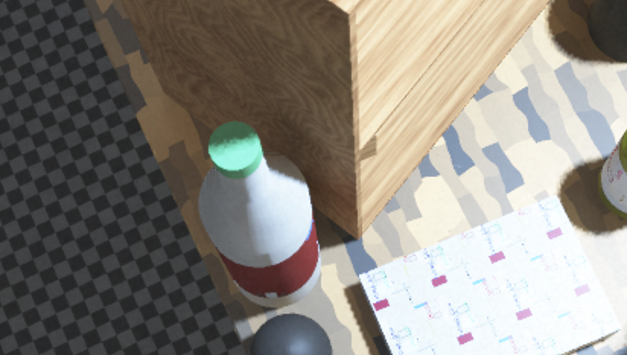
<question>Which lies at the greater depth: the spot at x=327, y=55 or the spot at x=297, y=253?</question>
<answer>spot at x=297, y=253</answer>
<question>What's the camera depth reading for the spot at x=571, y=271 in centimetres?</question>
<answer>90.2</answer>
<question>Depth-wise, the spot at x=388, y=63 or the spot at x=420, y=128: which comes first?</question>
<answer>spot at x=388, y=63</answer>
